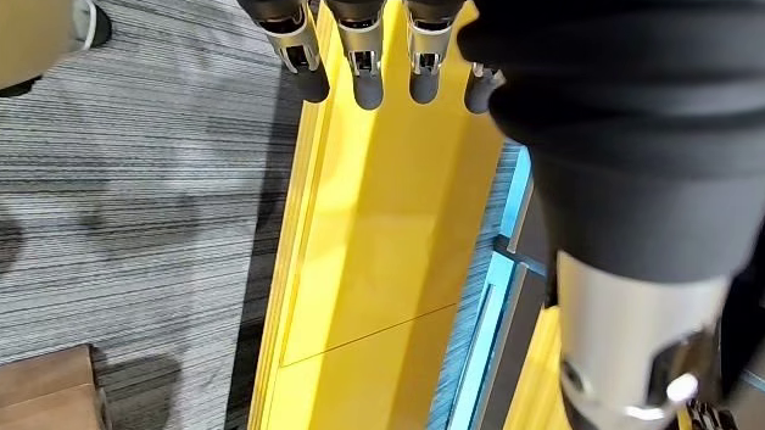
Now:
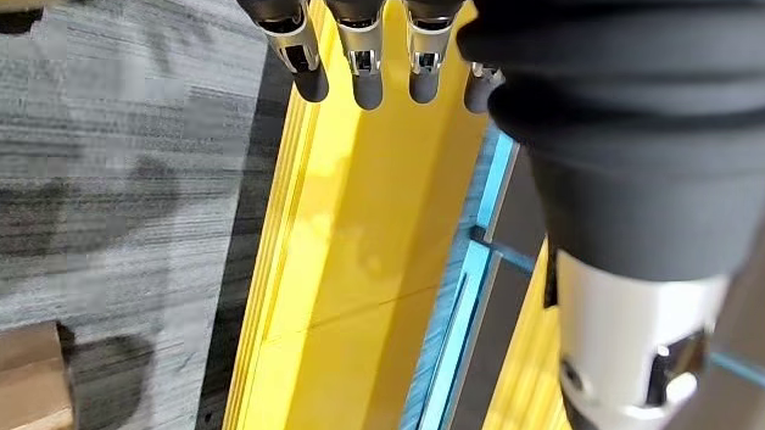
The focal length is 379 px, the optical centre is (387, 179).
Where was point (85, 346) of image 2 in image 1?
[116, 367]
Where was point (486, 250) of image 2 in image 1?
[510, 261]
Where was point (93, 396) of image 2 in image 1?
[125, 413]
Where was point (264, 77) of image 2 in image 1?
[278, 102]
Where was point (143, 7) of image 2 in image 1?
[158, 45]
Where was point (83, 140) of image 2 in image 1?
[108, 174]
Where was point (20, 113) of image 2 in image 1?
[47, 154]
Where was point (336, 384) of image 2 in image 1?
[356, 403]
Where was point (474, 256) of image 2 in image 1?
[498, 267]
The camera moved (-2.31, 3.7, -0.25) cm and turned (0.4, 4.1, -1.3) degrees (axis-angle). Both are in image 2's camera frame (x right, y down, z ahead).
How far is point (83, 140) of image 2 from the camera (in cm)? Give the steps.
In image 1: (108, 174)
Lens distortion: small
Corrected for the turn = (108, 174) rotated by (-0.4, -4.1, 1.3) degrees = (64, 169)
Shift in y = 169 - 140 = 29 px
Pixels from centre = 169 - 179 = -10 px
Depth = (focal length * move down - pixels from centre * move ahead) / shift = (379 * 3.7 - (-10) * (-0.25)) / 29 = (1402.3 - 2.5) / 29 = 1399.8 / 29 = 48.3 cm
